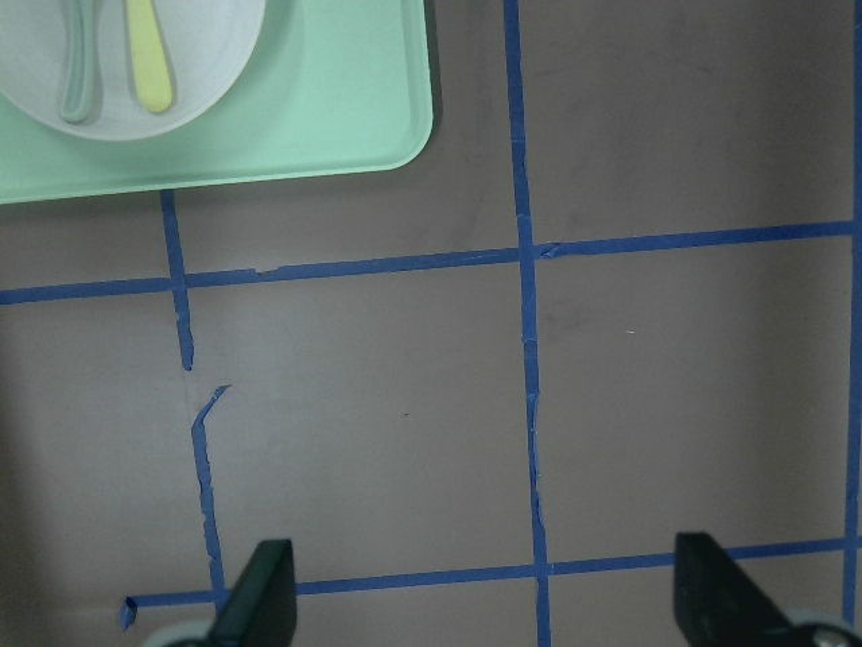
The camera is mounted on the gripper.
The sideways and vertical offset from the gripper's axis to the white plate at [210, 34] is 0.160 m left and 0.220 m up.
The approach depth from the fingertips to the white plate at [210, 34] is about 0.269 m.
